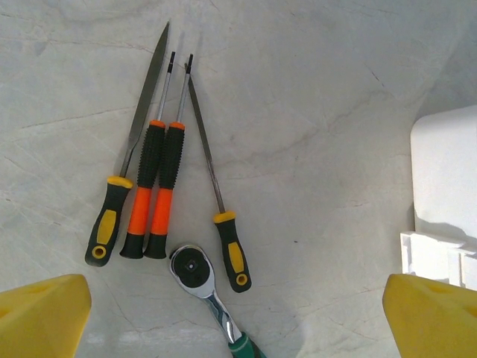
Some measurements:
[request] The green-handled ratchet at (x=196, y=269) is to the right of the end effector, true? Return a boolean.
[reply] False
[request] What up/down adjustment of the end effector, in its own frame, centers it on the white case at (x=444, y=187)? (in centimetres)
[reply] 3.7 centimetres down.
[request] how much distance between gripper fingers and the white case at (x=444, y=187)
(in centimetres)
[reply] 22.5 centimetres.
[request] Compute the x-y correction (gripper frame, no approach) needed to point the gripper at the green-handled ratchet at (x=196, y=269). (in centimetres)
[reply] 2.7 centimetres to the left and 7.3 centimetres down.
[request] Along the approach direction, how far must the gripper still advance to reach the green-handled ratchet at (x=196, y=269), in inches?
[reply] 3.5 inches.
